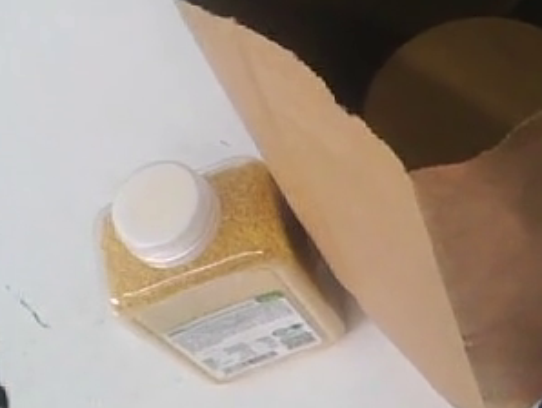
1. i need the depth for the squarish plastic bottle at (210,272)
In mm, please. Roughly is fine. Just the number.
383
2. Of the surface at (524,239) and the surface at (428,350), which is a longer way from the camera?
surface at (428,350)
3. what is distance between the squarish plastic bottle at (210,272) and the round jar at (462,82)
In mm, please. Roughly is fine. Just the number.
131
4. Camera-to-round jar at (462,82) range (mm)? Roughly is fine. Just the number.
349
5. What's the range from the camera to the surface at (426,195) (mm)? Roughly is fine. Just the number.
220
